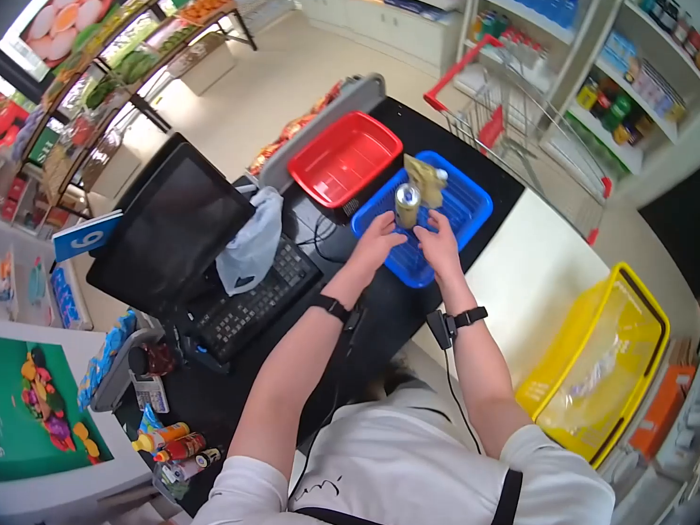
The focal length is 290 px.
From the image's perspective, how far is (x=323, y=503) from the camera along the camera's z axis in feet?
0.757

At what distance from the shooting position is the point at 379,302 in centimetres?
75.5

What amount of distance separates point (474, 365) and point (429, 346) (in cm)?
26.1

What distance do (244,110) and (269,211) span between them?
1448 millimetres

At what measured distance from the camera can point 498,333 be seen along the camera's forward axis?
2.105ft

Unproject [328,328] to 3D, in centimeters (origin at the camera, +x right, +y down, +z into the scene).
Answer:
(-3.3, 10.1, 44.0)

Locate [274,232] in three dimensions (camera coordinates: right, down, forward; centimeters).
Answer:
(-19.7, -7.9, 74.0)

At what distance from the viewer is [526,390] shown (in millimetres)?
542

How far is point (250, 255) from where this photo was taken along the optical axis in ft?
2.472

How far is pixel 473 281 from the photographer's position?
0.661 m

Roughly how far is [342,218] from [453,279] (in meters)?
0.456

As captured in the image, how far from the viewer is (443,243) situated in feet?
1.734

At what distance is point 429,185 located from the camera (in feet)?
2.132

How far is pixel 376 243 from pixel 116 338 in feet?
2.535

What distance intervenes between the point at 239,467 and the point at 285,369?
0.521ft

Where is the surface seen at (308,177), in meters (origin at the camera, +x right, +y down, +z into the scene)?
(-0.125, -0.255, 0.840)

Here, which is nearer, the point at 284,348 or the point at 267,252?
the point at 284,348

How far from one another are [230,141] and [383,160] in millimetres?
1500

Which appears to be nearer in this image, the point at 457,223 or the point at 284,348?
the point at 284,348

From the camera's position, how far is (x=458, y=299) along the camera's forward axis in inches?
18.88
